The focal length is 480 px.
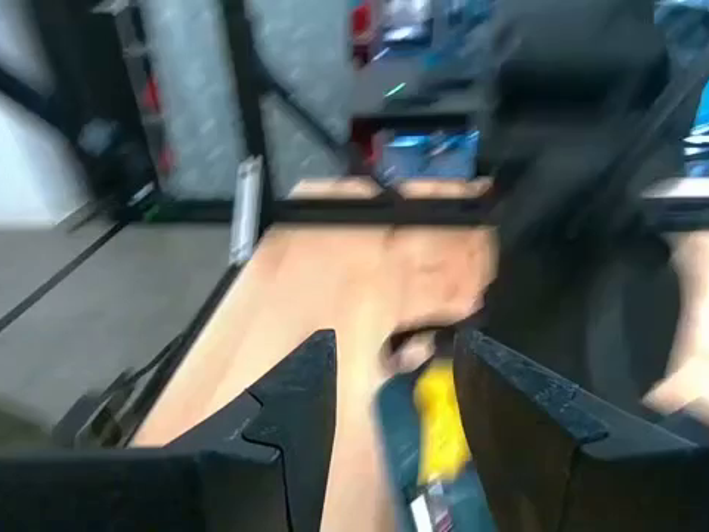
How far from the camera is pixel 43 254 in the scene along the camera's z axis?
2504 mm

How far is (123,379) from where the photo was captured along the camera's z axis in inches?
16.61

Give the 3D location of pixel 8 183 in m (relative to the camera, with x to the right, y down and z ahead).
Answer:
(-1.907, -0.451, 2.623)

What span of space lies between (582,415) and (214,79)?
2.52 m

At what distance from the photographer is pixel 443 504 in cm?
33.1

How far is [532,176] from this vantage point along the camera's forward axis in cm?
18.2

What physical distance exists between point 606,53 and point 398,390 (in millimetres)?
285

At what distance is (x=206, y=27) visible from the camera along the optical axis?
218.1cm

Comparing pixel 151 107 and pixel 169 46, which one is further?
pixel 151 107

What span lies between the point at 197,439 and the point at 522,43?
0.19 metres

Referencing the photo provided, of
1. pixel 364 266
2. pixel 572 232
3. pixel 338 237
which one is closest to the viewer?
pixel 572 232

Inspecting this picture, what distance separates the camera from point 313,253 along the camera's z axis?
0.67 m

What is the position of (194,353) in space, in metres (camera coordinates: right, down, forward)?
(-0.168, 0.092, 0.503)

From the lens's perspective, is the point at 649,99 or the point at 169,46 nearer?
the point at 649,99

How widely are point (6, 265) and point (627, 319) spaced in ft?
9.68

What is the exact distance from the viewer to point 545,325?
158mm

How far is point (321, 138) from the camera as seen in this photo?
0.68 metres
